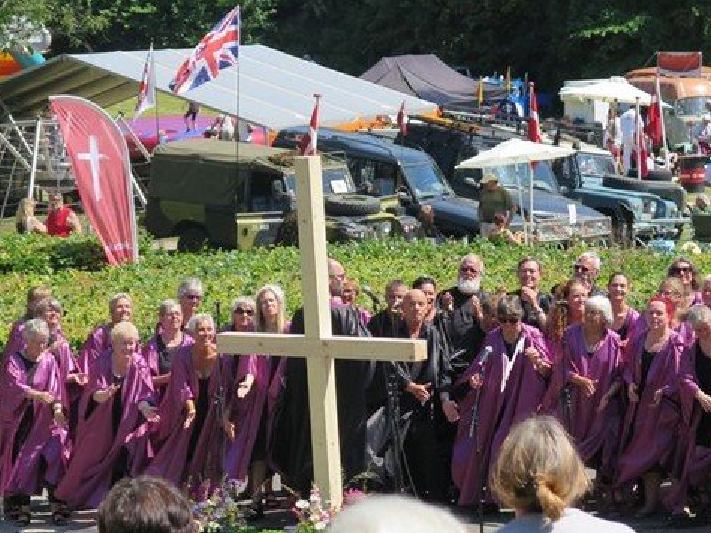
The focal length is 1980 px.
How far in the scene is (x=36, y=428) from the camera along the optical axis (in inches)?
523

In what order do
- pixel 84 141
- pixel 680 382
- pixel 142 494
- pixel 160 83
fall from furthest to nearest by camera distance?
1. pixel 160 83
2. pixel 84 141
3. pixel 680 382
4. pixel 142 494

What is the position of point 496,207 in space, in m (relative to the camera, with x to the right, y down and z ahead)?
(1.79, -0.75, 25.24)

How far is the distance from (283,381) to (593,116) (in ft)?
99.1

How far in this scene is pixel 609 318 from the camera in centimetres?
1250

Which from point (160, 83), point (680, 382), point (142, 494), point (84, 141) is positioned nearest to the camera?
point (142, 494)

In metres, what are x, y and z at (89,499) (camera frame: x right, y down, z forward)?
(-1.77, 1.55, 13.19)

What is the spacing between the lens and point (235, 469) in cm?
1299

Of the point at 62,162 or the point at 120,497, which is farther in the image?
the point at 62,162

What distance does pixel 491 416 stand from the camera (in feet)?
42.5

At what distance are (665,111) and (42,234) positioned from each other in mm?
21322

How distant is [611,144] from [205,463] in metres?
25.8

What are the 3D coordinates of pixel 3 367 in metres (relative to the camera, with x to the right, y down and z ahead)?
(-2.35, 0.68, 13.24)

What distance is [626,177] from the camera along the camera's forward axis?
3191 cm

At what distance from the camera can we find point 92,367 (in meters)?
13.2

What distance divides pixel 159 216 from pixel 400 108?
6.27 metres

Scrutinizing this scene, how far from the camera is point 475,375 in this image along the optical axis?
42.3 feet

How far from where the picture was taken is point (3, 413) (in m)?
13.3

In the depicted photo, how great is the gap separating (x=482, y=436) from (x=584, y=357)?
874mm

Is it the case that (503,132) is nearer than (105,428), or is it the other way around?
(105,428)

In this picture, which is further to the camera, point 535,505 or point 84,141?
point 84,141

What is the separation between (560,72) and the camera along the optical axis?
55908 millimetres

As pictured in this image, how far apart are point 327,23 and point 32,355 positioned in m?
48.2
